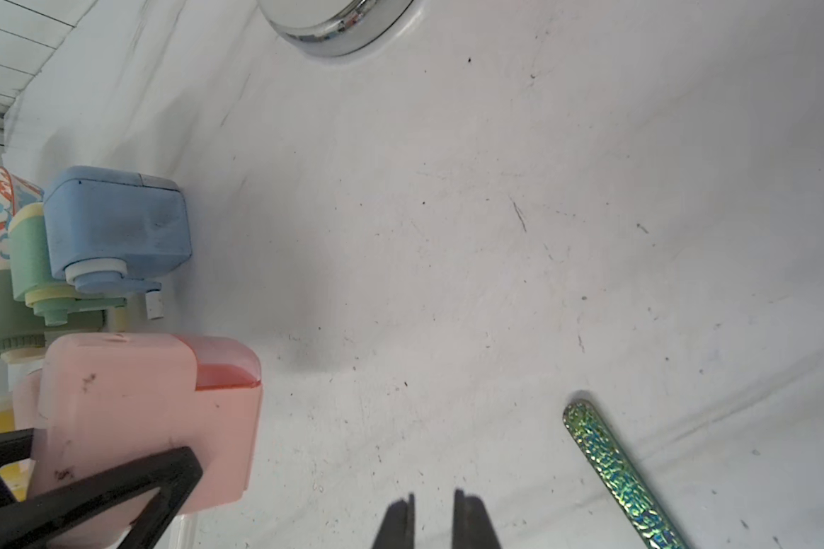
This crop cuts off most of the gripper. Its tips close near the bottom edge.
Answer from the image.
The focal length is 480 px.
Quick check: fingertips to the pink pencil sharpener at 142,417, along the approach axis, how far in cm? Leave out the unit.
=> 8.2
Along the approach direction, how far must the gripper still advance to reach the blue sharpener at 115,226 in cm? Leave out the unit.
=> 23.7
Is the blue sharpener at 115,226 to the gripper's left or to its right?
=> left
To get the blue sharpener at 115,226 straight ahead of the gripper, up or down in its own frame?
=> down
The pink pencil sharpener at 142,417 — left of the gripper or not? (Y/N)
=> Y
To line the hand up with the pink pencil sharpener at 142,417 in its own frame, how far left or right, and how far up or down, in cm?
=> 11.9 left, 5.4 down
